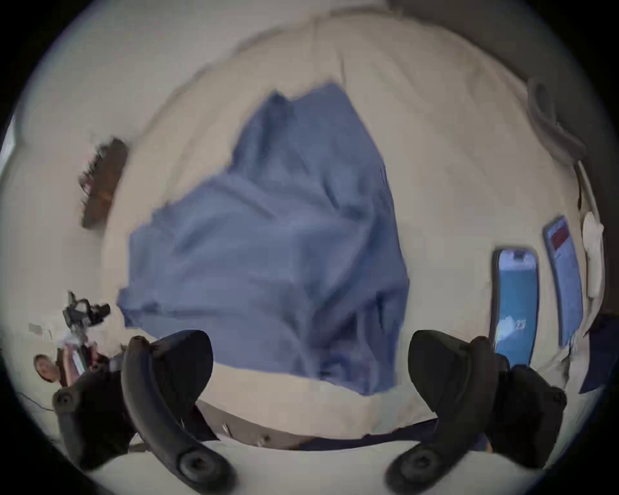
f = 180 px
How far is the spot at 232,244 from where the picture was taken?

21.9 centimeters.

